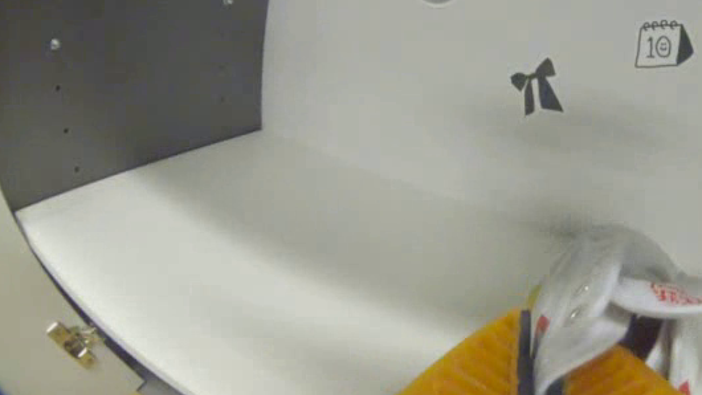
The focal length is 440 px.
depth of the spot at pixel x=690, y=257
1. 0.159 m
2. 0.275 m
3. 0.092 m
2
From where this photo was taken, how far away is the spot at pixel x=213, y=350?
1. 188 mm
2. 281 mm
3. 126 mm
1
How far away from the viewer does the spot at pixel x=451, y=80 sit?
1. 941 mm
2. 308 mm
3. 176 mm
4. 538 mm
2
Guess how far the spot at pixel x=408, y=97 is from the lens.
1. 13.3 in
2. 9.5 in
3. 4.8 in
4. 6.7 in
1
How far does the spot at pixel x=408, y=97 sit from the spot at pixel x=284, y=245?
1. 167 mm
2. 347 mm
1
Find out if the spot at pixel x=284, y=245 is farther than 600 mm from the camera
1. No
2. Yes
1
